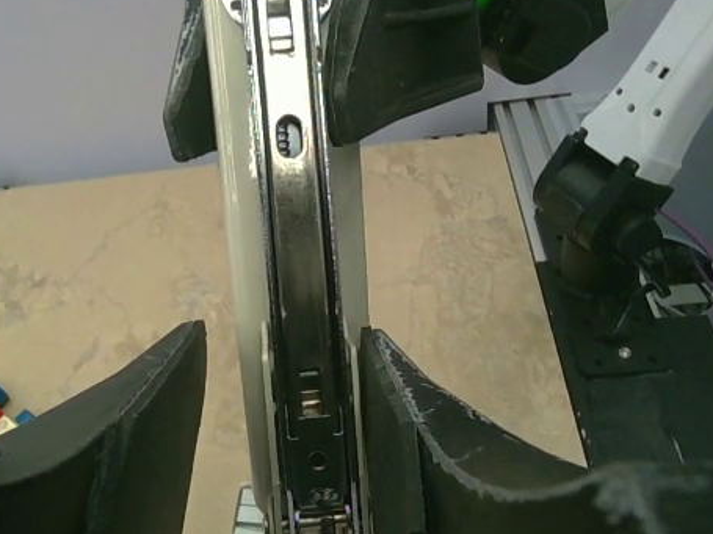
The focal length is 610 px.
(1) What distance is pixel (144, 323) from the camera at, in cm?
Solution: 61.0cm
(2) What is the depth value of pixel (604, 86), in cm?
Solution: 74.6cm
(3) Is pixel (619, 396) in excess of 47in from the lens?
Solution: no
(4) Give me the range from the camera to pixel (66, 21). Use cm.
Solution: 67.6cm
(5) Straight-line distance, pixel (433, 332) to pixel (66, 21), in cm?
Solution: 54.5cm
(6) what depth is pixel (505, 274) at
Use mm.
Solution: 595mm
